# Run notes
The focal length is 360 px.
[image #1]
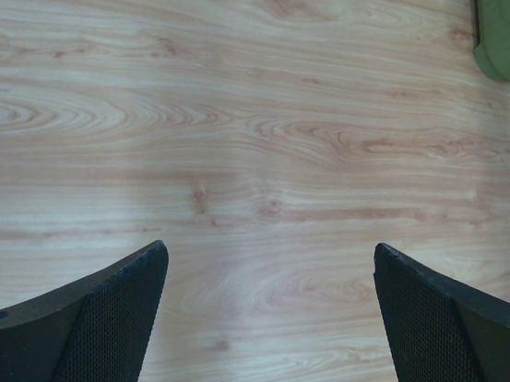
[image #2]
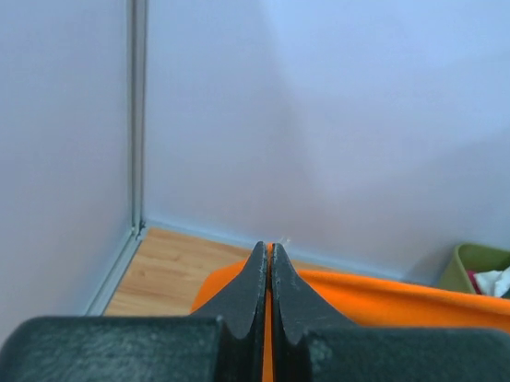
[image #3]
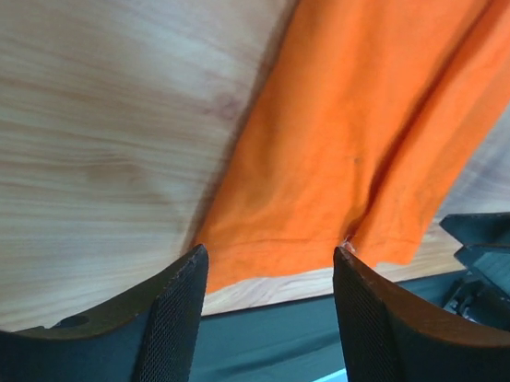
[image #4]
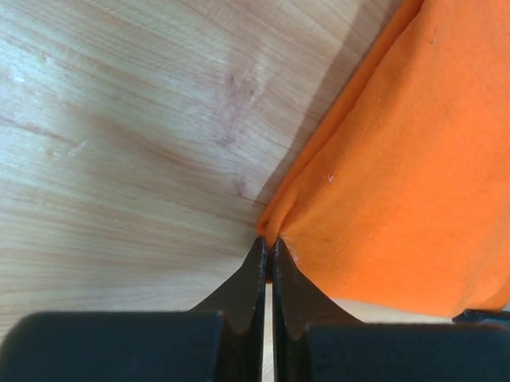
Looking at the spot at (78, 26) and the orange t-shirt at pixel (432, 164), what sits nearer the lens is the spot at (78, 26).
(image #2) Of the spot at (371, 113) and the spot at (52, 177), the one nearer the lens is the spot at (52, 177).
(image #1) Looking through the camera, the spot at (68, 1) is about 40 cm away.
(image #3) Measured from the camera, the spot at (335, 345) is 32 cm away.
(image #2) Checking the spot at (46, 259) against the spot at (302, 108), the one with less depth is the spot at (46, 259).
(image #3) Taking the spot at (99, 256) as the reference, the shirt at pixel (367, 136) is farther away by 4 cm.
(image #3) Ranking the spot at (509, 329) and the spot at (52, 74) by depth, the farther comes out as the spot at (509, 329).
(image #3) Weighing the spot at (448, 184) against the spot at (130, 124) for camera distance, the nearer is the spot at (130, 124).
